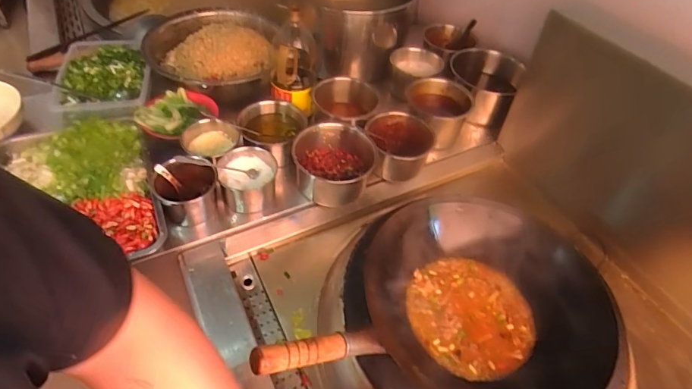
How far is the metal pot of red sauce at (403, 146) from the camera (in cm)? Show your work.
Endpoints: (399, 111), (399, 182)
Real size: about 16.2 cm
Apparent size = 182 - 111 = 71 px
Focal length: about 430 px
Depth = focal length * real size / apparent size = 430 * 16.2 / 71 = 98.1 cm
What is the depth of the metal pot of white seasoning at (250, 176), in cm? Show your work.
Endpoints: (247, 146), (247, 214)
Real size: about 14.1 cm
Apparent size = 214 - 146 = 68 px
Depth = focal length * real size / apparent size = 430 * 14.1 / 68 = 89.2 cm
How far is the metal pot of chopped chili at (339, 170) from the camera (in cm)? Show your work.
Endpoints: (291, 154), (377, 154)
Real size: about 18.2 cm
Apparent size = 377 - 291 = 86 px
Depth = focal length * real size / apparent size = 430 * 18.2 / 86 = 91.0 cm
